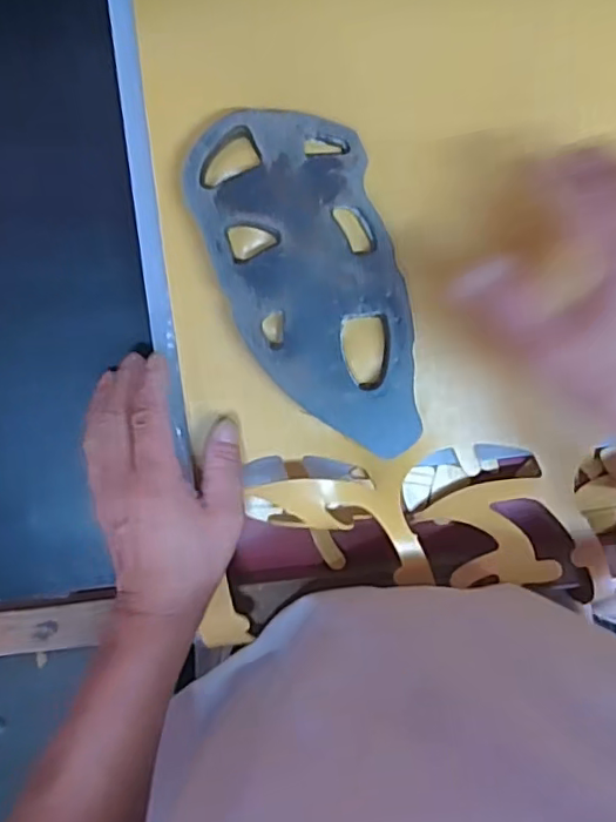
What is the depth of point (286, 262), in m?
0.42
